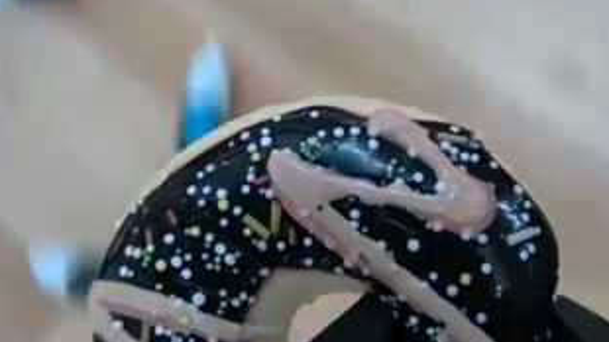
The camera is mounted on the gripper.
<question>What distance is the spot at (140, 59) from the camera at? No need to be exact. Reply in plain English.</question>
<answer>Approximately 296 mm.</answer>
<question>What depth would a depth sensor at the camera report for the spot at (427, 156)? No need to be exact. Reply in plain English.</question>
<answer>96 mm, roughly.</answer>
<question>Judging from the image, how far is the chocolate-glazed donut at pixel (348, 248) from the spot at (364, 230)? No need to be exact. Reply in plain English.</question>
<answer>Looks like 4 mm.</answer>
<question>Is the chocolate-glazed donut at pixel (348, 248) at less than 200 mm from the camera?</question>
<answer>yes</answer>
